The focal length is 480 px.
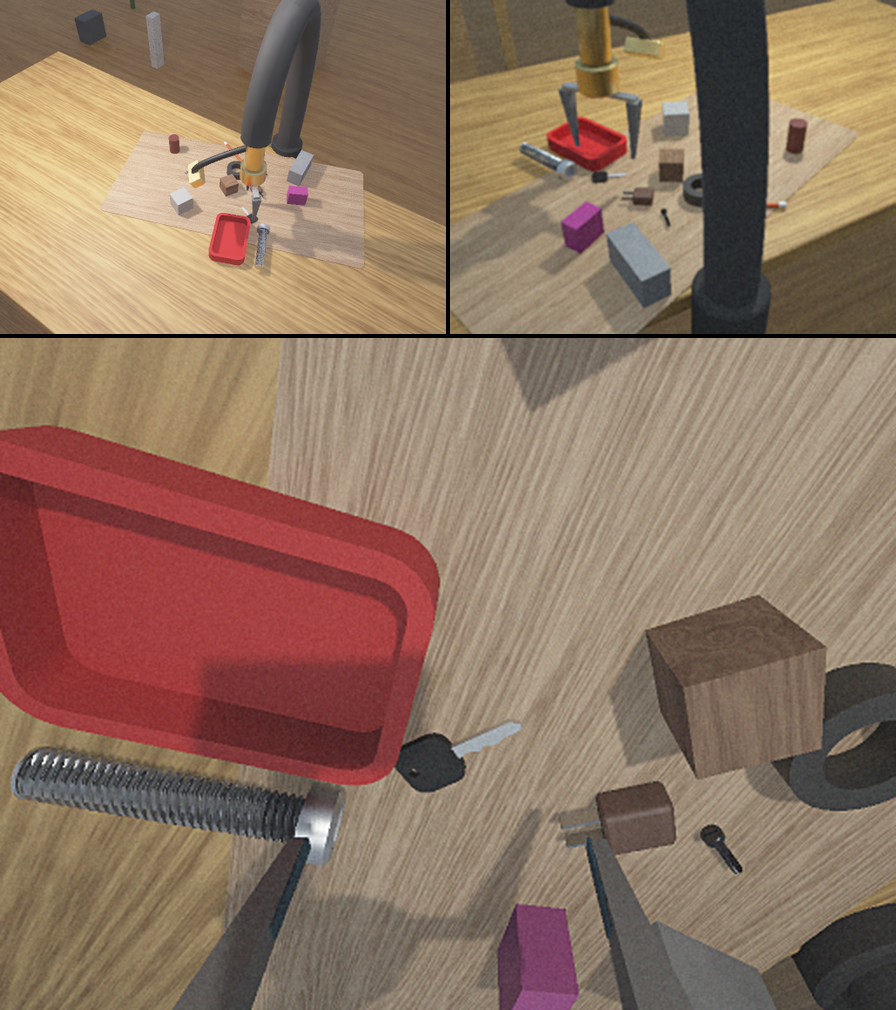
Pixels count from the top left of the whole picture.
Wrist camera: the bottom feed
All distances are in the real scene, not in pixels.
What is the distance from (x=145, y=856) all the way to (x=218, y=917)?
0.183 feet

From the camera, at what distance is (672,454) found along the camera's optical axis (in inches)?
5.10

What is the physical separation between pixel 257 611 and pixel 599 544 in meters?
0.109

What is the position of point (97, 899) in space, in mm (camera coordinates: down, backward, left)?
(117, -254, 180)

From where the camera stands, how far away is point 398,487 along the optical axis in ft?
0.457

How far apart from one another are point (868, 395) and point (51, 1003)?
19.90 inches

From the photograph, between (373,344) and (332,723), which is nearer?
(373,344)

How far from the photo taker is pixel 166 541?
149mm

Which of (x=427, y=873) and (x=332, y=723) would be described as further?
(x=427, y=873)

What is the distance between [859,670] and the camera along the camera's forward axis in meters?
0.154

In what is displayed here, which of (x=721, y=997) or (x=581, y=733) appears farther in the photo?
(x=721, y=997)

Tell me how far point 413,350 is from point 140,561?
0.100 m

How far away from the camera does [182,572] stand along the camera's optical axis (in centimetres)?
15.4

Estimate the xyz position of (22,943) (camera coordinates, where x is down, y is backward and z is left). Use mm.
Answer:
(153, -279, 238)

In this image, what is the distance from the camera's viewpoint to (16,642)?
149 mm

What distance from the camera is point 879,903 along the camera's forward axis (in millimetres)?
228

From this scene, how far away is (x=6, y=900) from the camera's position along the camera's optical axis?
25.8cm
